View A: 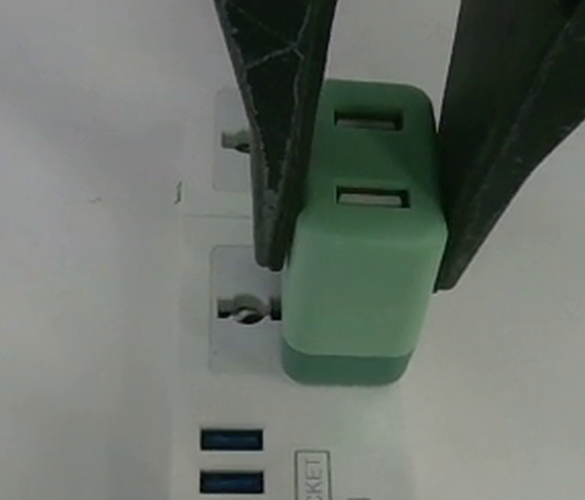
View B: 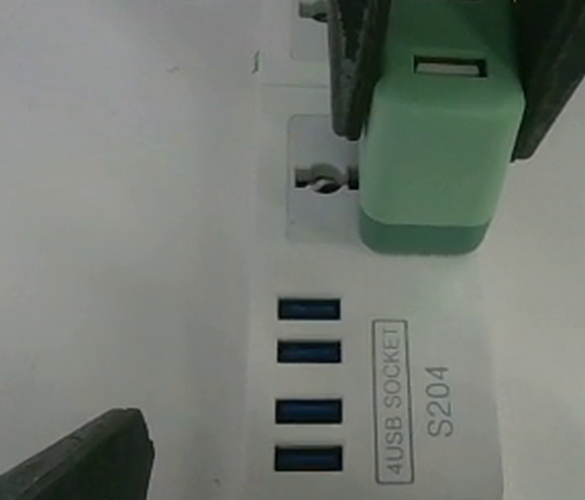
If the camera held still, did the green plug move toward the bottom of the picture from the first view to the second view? no
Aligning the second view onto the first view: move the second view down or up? down
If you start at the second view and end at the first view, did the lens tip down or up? up
